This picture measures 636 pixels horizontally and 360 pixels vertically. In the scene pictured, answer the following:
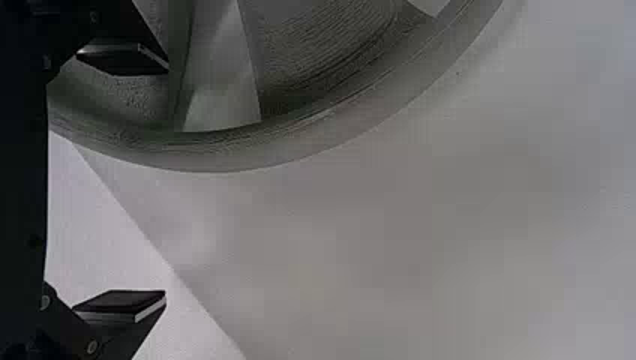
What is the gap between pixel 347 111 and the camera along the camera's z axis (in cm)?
12.4

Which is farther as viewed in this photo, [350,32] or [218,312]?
[218,312]

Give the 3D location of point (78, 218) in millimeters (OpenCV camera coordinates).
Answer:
(-134, 20, 179)

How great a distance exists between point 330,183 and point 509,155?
0.276ft

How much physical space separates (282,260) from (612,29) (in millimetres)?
188

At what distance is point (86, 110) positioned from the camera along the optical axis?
0.144 metres

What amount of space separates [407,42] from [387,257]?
94 millimetres

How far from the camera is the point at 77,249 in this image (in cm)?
17.8

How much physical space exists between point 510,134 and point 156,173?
0.179 metres

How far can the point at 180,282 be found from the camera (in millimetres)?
168

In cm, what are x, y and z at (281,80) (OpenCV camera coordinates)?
(-1.8, -4.8, 15.0)

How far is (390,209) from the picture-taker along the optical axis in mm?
155

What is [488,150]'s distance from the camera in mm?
151

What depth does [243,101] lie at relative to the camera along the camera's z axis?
16.4 centimetres

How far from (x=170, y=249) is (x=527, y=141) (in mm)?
184

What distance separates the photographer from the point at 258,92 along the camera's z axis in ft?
0.508

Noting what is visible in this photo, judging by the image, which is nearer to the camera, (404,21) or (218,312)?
(404,21)

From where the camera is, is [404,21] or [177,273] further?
[177,273]

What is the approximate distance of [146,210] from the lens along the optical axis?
0.173m

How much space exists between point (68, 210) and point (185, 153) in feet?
0.341

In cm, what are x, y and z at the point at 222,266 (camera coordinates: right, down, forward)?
(-5.0, 4.3, 16.6)
